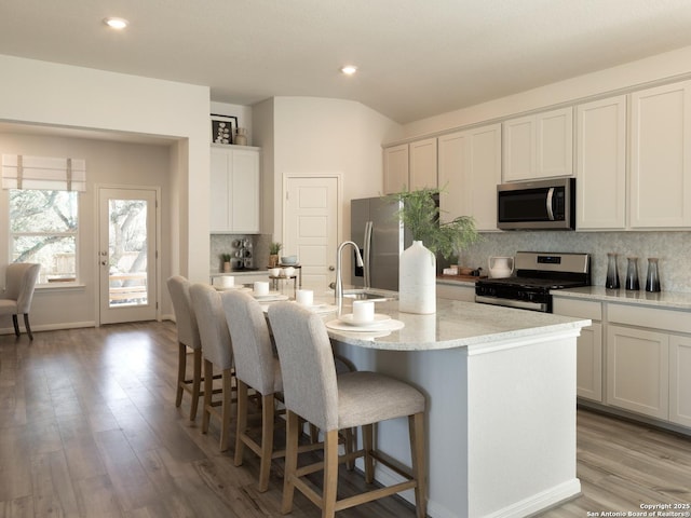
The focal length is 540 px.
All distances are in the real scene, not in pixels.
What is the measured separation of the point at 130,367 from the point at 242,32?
3.21 m

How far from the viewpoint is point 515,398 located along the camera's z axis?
234cm

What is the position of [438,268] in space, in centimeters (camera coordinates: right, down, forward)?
(100, 10, 579)

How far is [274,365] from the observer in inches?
113

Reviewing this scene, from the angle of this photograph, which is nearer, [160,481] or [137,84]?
[160,481]

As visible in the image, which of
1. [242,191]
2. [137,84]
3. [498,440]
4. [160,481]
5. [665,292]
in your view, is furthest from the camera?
[242,191]

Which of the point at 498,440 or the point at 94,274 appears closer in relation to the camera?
the point at 498,440

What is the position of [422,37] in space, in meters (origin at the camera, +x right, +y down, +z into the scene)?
(0.59, -1.70, 4.13)

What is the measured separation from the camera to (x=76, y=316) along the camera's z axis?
7.32m

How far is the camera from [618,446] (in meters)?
3.24

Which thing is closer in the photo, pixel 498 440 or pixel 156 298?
pixel 498 440

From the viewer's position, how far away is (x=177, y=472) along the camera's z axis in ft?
9.36

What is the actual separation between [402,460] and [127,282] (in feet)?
20.1

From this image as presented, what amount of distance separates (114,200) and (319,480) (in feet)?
19.6

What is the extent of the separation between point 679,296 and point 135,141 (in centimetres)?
665

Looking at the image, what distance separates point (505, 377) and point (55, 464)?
2443 millimetres

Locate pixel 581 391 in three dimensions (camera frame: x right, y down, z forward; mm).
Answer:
(1723, 966, 3949)

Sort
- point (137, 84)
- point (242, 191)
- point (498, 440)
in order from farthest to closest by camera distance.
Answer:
point (242, 191), point (137, 84), point (498, 440)

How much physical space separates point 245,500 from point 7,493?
1.17 metres

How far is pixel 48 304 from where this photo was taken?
7.12 metres

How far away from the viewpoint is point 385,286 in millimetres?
5516

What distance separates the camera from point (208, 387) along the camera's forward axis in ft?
11.4

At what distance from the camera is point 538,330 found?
90.6 inches
